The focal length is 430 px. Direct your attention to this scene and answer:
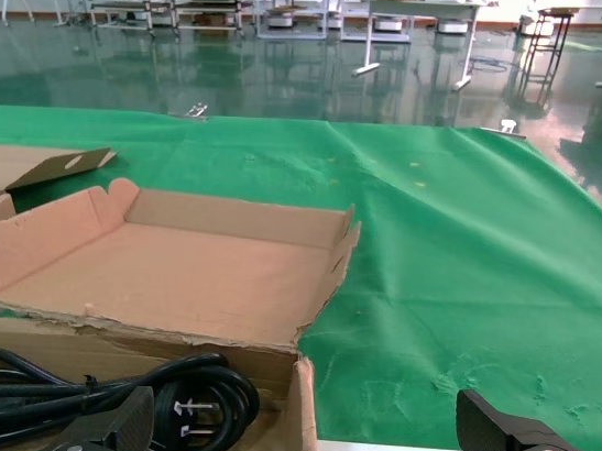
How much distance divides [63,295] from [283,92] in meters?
2.938

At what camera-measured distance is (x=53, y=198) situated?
1.601 feet

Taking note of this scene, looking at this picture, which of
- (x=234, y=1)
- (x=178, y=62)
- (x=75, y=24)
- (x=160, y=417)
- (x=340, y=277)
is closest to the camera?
(x=160, y=417)

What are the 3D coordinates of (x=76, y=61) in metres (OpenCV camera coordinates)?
(-1.989, -1.458, 3.737)

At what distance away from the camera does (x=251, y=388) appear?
0.241 metres

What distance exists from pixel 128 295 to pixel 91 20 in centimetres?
547.1

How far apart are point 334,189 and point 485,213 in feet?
0.551

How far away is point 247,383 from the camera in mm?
241

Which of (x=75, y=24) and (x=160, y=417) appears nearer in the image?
(x=160, y=417)

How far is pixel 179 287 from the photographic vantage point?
33.2cm

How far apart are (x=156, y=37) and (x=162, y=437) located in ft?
15.927

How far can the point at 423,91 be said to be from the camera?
3.096 meters

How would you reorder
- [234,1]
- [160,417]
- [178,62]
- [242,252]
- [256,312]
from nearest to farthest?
[160,417], [256,312], [242,252], [178,62], [234,1]

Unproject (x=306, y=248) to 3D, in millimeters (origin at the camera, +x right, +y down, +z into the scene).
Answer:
(5, 21, 400)

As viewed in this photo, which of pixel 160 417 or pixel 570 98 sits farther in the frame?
pixel 570 98

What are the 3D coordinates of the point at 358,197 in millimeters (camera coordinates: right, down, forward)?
(65, -32, 493)

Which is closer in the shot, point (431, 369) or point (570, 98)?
point (431, 369)

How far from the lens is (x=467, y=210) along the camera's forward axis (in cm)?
46.4

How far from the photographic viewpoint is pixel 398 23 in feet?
13.307

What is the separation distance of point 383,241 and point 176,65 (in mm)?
3658

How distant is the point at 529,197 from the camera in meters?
0.487

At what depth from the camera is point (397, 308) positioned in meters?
0.342

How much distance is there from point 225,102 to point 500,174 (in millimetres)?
2639
